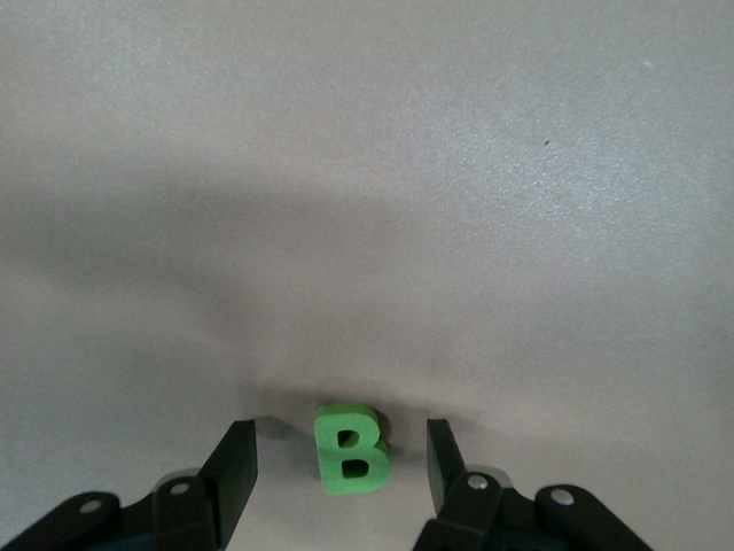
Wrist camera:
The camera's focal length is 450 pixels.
[request] What depth would a depth sensor at the camera report for the surface at 260,163, in mm?
[reply] The surface at 260,163 sits about 143 mm away.
[request] Which is the more faraway one, the surface at 463,206 or the surface at 661,524?
[reply] Farther: the surface at 661,524
[request] Checking: how far is the surface at 23,268 from my camera right now, in mm?
[reply] About 149 mm.
[request] How far into the scene is the surface at 552,32, counting from the camera, in mm?
[reply] Estimated at 136 mm.
[request] Depth to the surface at 330,290, please. (Unit: mm)
[reply] Maybe 151 mm.
[request] Estimate the true distance between the surface at 463,206 and the surface at 23,268. (Unit: mm)
[reply] They're about 150 mm apart.
[request] Quick one: depth of the surface at 244,432, in mm?
[reply] I'd estimate 146 mm.
